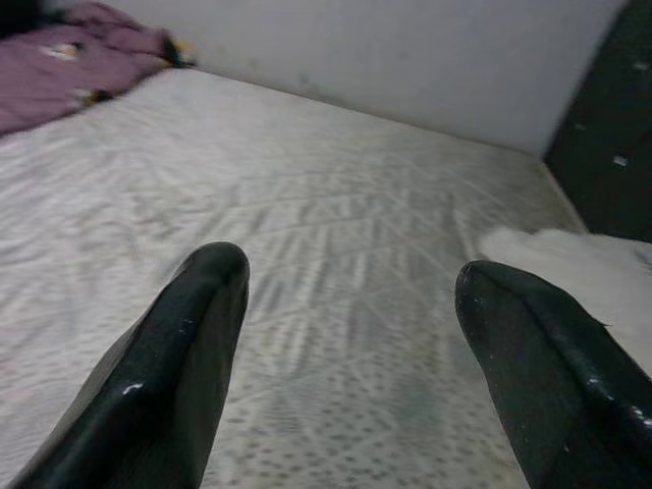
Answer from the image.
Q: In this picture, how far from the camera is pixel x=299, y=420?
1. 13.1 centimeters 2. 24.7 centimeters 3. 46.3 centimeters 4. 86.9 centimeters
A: 3
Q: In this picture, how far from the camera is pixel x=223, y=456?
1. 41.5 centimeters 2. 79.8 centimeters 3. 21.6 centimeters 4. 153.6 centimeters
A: 1
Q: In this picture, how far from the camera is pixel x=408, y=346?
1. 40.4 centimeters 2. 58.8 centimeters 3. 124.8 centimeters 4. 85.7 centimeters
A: 2
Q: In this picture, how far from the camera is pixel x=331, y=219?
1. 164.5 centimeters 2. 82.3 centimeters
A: 2
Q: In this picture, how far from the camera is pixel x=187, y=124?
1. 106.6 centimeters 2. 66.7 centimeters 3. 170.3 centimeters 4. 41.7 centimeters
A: 1
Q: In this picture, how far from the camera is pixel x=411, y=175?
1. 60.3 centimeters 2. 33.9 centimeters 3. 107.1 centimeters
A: 3
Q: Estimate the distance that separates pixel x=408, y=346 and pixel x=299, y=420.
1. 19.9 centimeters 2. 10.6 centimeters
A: 1
